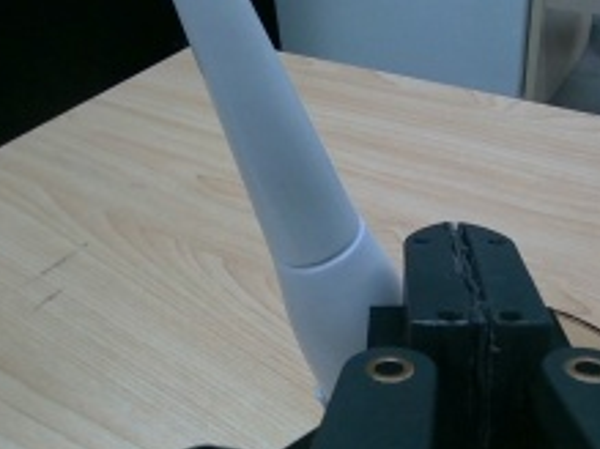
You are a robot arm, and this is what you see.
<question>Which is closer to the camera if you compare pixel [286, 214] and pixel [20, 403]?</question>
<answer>Pixel [286, 214].</answer>
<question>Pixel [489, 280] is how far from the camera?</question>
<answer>0.090 meters.</answer>
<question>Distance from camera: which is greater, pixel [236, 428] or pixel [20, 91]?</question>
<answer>Pixel [20, 91].</answer>
